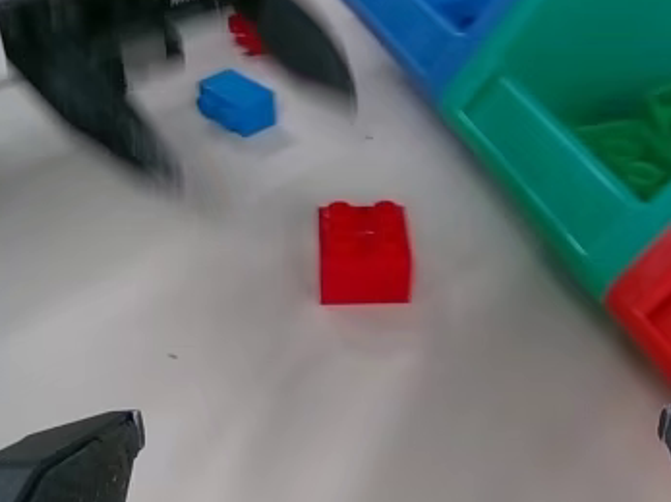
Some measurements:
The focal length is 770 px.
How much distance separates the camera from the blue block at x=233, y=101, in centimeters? Approximately 32.8 centimeters.
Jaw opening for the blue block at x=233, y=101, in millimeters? That'd be about 24 millimeters.
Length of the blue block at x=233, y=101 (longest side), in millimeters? I make the blue block at x=233, y=101 about 36 millimeters.
